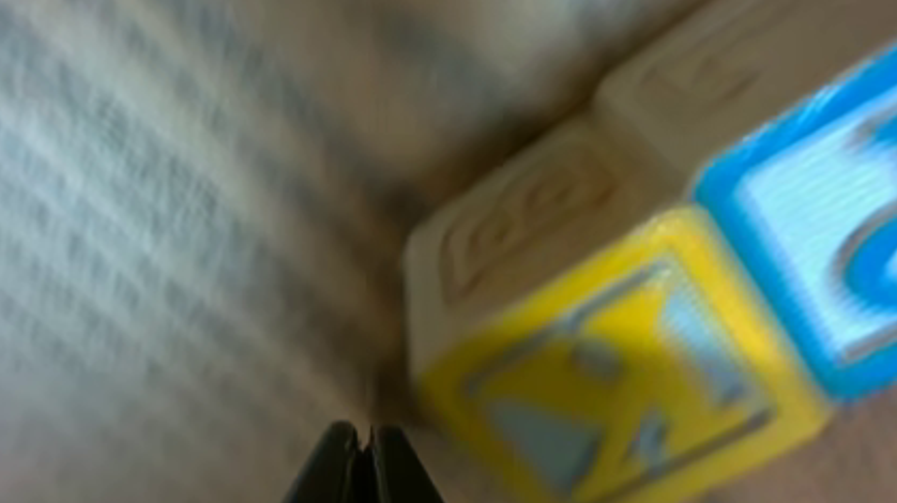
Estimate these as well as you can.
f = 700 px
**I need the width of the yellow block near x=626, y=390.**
My estimate is 30 millimeters.

